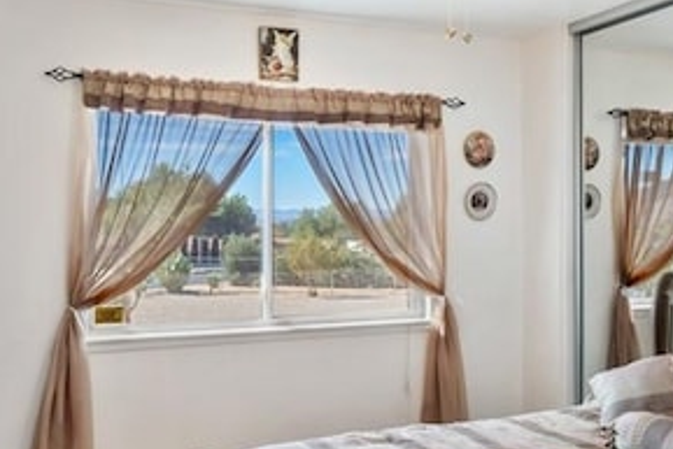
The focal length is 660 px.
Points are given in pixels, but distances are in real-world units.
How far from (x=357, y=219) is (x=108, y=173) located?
1.32m

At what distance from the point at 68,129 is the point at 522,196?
263 cm

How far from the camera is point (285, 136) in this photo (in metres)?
3.50

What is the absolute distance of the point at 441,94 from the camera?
3848 mm

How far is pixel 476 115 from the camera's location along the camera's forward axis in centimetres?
394

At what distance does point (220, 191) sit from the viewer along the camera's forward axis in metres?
3.26

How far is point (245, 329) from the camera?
338 centimetres

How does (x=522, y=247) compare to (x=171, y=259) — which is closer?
(x=171, y=259)

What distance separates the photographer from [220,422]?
3.28m

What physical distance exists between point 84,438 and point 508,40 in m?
3.22

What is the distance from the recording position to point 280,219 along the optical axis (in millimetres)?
3531

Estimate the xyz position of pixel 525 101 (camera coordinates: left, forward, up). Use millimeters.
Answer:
(-1099, 4088, 734)

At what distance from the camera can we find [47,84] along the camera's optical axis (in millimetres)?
2933

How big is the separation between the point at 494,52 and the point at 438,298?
150 centimetres

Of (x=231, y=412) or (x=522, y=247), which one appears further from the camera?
(x=522, y=247)

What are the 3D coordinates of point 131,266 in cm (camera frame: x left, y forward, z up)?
(99, 307, -20)

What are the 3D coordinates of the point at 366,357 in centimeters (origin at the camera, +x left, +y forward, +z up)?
(-15, 365, -73)

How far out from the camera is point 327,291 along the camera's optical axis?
3.66 meters

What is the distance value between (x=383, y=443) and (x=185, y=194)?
1.55 meters

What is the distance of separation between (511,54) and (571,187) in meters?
0.89
